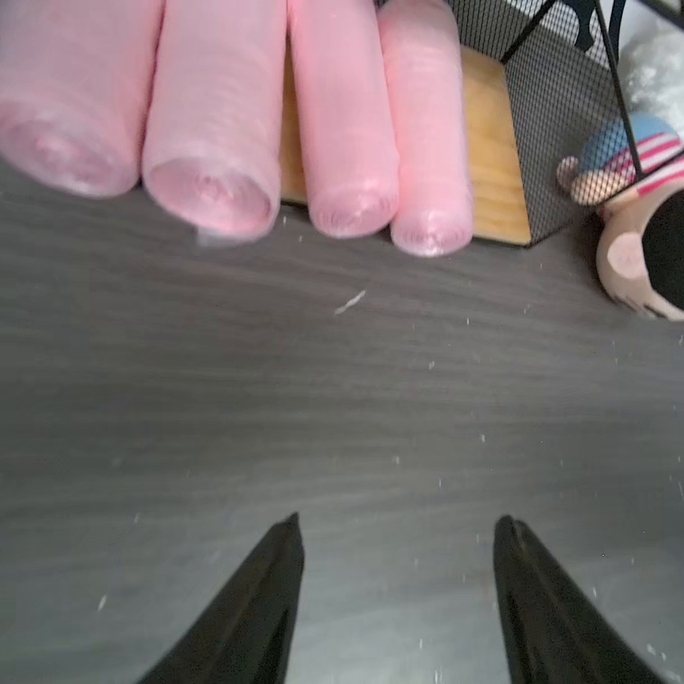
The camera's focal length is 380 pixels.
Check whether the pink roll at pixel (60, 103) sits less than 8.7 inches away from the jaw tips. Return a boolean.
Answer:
True
